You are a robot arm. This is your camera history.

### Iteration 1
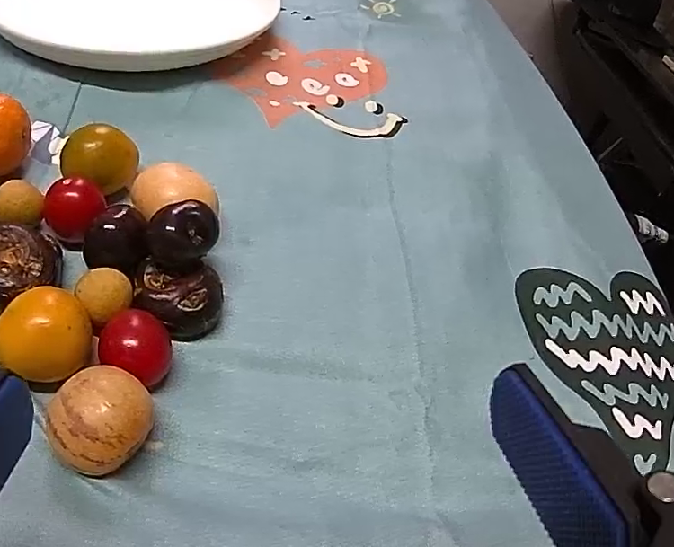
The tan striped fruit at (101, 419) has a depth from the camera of 16.9 cm.
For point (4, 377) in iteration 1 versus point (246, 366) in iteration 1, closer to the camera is point (4, 377) in iteration 1.

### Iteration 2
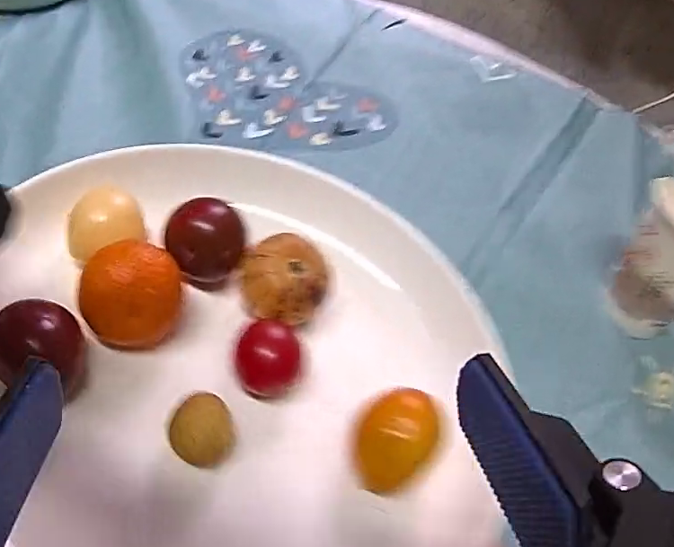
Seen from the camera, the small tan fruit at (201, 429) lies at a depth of 19.3 cm.
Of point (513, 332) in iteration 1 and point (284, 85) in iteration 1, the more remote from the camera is point (284, 85) in iteration 1.

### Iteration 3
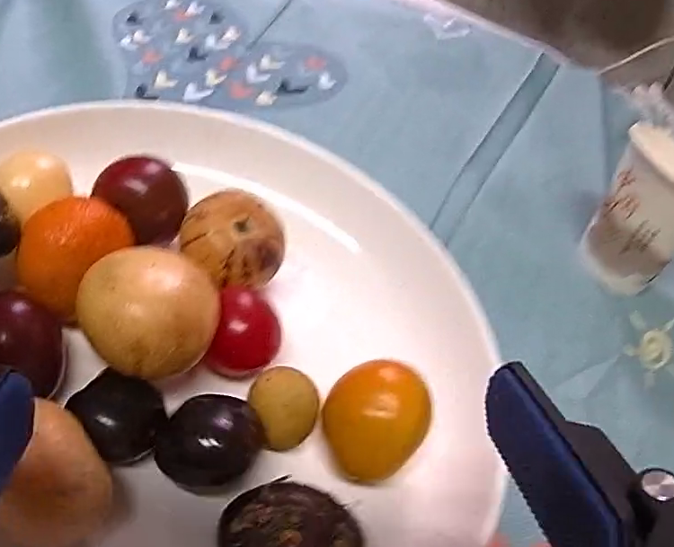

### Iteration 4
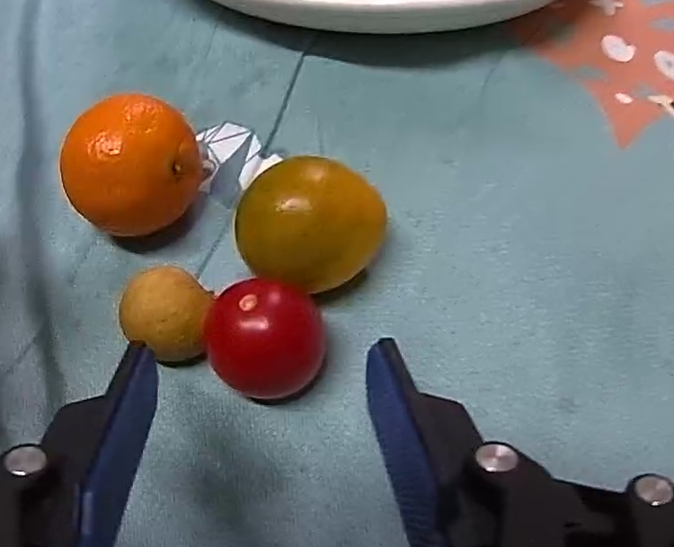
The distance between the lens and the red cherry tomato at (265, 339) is 13.2 cm.

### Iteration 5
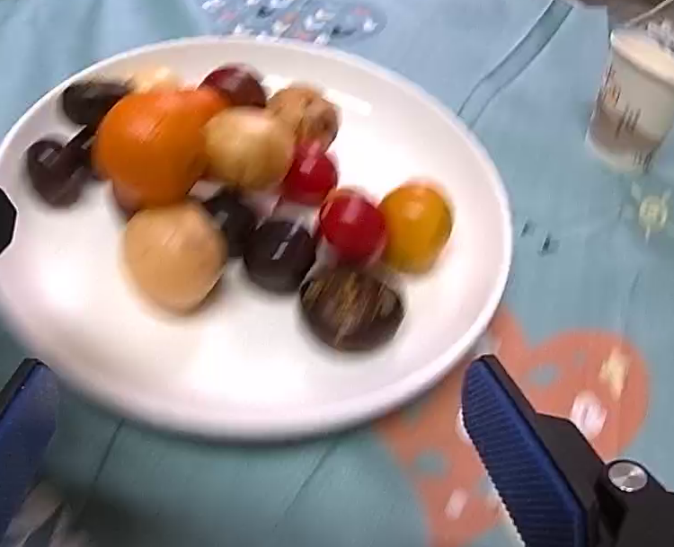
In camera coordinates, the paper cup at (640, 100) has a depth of 31.2 cm.
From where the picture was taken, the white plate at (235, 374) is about 21.9 cm away.
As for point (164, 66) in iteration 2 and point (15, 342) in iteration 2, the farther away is point (164, 66) in iteration 2.
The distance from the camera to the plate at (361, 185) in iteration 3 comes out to 24.9 cm.
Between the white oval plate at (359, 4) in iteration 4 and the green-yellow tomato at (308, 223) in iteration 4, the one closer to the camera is the green-yellow tomato.
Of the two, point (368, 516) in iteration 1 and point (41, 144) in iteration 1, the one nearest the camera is point (368, 516) in iteration 1.
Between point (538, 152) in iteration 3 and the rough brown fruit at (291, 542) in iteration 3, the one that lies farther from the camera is point (538, 152) in iteration 3.
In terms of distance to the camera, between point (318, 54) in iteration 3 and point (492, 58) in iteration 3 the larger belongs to point (492, 58) in iteration 3.
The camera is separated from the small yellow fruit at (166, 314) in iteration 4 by 14.3 cm.
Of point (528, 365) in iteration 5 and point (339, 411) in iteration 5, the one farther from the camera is point (528, 365) in iteration 5.
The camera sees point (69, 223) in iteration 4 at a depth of 18.3 cm.
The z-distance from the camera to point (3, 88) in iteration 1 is 30.3 cm.
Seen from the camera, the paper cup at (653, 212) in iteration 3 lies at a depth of 26.5 cm.
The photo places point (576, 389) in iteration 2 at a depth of 28.2 cm.
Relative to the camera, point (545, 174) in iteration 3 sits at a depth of 36.3 cm.
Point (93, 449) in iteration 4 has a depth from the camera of 7.9 cm.
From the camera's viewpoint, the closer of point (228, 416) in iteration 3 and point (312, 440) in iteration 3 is point (228, 416) in iteration 3.
